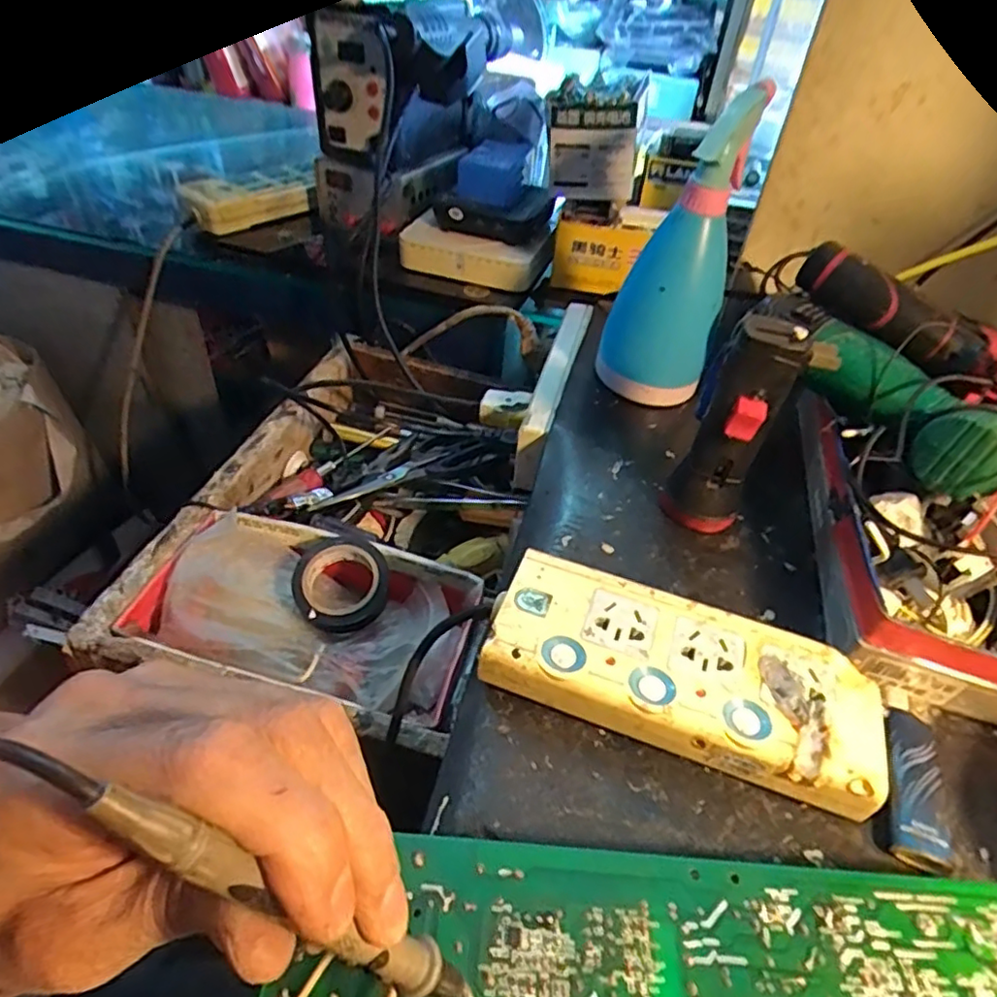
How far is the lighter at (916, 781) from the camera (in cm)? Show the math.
Endpoints: (910, 712), (923, 870)
Actual span ~ 7.0 cm
Span in pixels = sqrt((923 - 910)**2 + (870 - 712)**2) = 159 px
Focal length ~ 620 px
Depth = focal length * actual span / span in pixels = 620 * 7.0 / 159 = 27.3 cm
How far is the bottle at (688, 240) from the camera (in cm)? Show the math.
Endpoints: (748, 86), (654, 408)
Actual span ~ 23.9 cm
Span in pixels = sqrt((748 - 654)**2 + (408 - 86)**2) = 335 px
Depth = focal length * actual span / span in pixels = 620 * 23.9 / 335 = 44.2 cm
